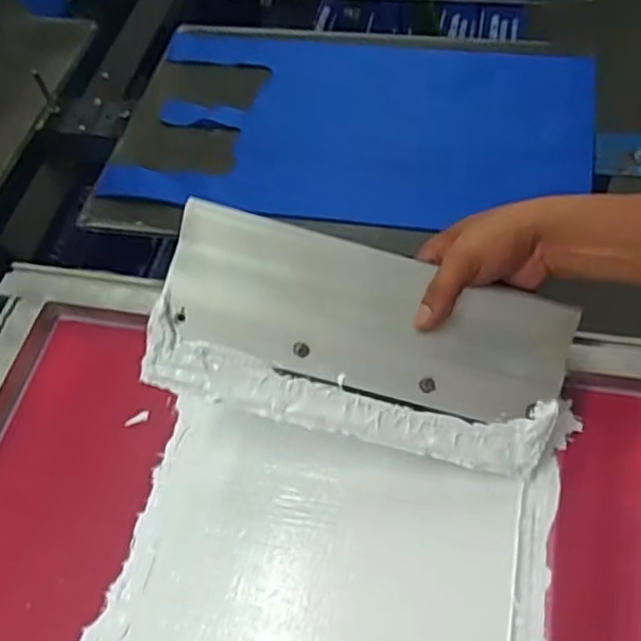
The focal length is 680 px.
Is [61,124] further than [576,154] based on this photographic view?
Yes

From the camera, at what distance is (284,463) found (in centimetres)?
55.7

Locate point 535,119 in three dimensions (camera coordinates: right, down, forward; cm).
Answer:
(27.5, -25.2, 86.3)

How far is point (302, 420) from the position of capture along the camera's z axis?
50.8 centimetres

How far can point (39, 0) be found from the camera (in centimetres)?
118.6

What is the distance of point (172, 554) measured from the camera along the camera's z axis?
21.03 inches

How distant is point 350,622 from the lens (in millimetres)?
485

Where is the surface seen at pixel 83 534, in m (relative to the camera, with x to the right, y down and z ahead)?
(-0.194, 0.179, 0.567)

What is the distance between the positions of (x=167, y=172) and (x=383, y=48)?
0.344 metres

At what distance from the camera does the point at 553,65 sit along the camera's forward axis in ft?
2.902

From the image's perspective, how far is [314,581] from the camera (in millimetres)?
505

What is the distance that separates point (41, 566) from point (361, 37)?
78.0cm

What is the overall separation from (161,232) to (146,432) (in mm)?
306

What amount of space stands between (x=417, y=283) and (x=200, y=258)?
15.8 cm

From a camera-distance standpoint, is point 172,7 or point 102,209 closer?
point 102,209

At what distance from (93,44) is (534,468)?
2.943 ft

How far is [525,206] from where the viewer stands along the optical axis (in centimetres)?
48.0

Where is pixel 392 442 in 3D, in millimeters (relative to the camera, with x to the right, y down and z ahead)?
(56, 94, 509)

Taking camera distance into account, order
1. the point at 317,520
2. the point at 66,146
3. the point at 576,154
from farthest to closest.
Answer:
the point at 66,146 > the point at 576,154 > the point at 317,520

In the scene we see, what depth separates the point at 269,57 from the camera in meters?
0.988

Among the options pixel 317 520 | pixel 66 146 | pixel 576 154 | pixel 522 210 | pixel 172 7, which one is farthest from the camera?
pixel 172 7

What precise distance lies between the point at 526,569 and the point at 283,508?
195 mm

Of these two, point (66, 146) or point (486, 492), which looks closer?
point (486, 492)
